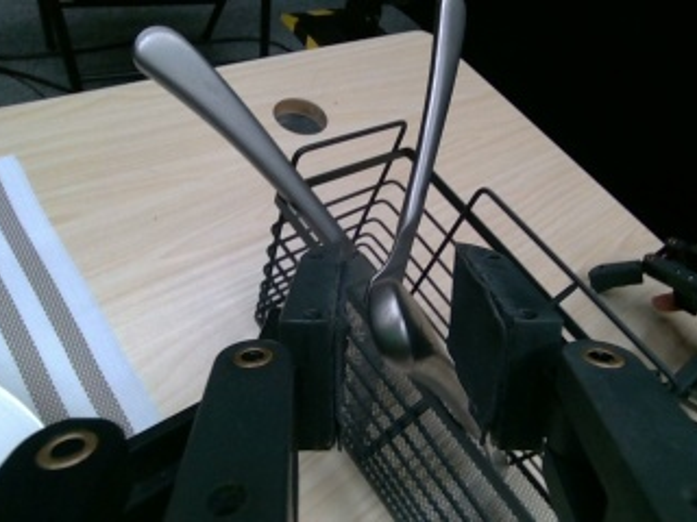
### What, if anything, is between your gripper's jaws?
A shiny metal utensil is between my jaws, above a wire basket.

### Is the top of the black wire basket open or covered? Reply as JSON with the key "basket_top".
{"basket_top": "open"}

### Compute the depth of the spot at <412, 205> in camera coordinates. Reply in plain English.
It's roughly 223 mm from the lens.

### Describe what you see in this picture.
Two black gripper jaws reach around metal utensils in a black wire basket on a light wooden table, with a striped placemat to the left.

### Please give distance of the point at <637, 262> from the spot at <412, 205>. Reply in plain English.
~248 mm

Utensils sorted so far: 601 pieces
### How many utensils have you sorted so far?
601 pieces

